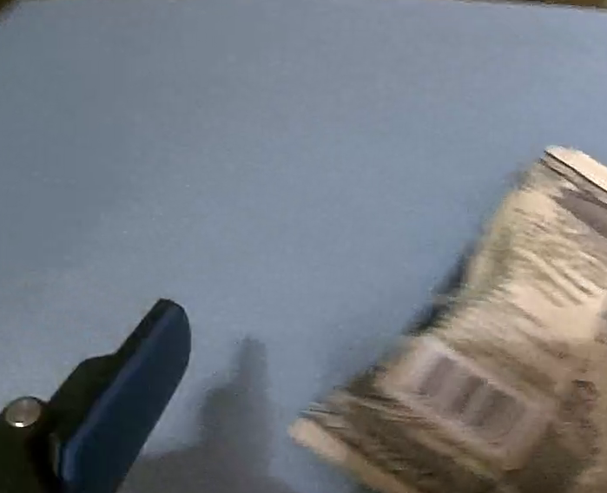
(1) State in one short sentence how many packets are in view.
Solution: There is one packet in view.
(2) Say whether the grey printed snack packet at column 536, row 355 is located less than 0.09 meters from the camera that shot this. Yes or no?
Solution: No.
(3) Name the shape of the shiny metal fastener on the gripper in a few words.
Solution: Round
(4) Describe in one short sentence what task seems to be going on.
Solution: A gripper seems to be handling or approaching a crinkled packet on a flat surface.
